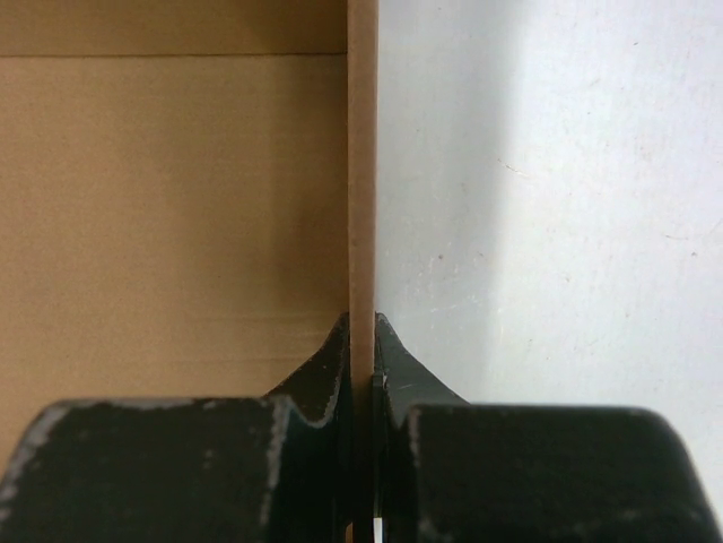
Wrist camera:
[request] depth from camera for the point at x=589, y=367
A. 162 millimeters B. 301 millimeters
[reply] A.
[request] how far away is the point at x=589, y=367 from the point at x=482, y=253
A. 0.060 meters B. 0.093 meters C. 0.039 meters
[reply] A.
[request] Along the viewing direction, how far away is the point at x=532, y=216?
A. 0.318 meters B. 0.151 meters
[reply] B.
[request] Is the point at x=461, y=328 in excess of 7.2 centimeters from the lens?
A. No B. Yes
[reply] B.
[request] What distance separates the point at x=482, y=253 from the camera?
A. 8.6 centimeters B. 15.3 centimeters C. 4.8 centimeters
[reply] B.
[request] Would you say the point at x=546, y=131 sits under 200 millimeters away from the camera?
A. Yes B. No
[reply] A.
